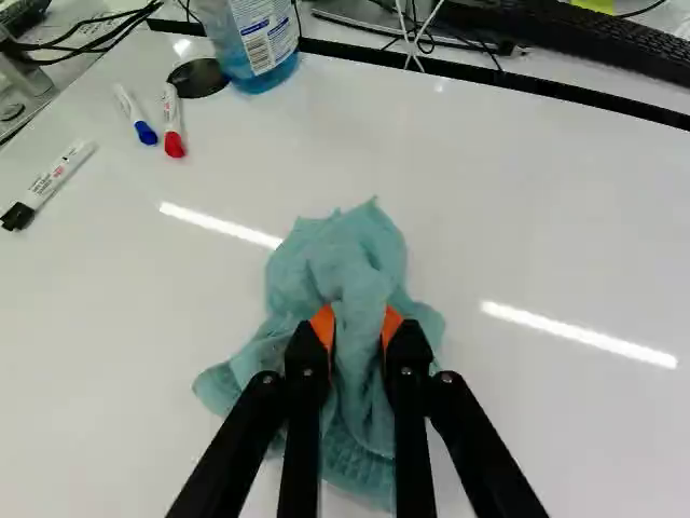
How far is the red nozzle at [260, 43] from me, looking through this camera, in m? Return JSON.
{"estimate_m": 0.290}
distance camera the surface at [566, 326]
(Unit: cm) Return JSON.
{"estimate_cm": 20.8}
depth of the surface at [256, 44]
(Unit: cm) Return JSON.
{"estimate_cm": 28.8}
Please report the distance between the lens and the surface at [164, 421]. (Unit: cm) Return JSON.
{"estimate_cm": 18.0}
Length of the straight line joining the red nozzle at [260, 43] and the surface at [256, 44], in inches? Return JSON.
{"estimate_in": 0.2}
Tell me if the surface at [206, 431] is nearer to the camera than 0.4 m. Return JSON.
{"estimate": true}
